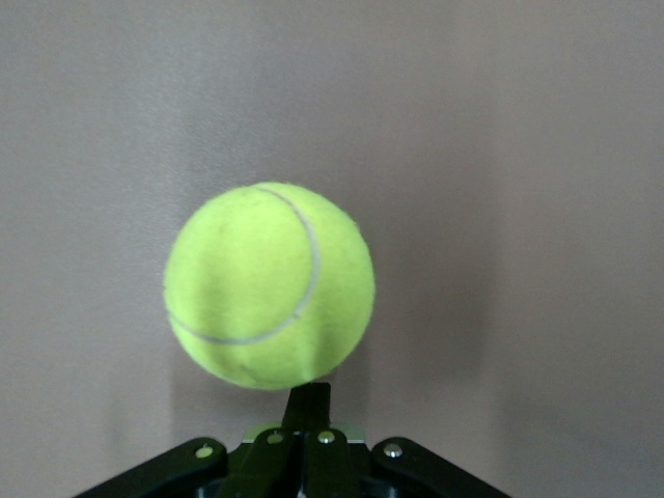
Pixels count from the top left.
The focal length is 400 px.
(1) distance camera the point at (51, 116)
Use millimeters.
Solution: About 143 mm.
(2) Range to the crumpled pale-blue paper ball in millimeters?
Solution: No crumpled pale-blue paper ball in view.
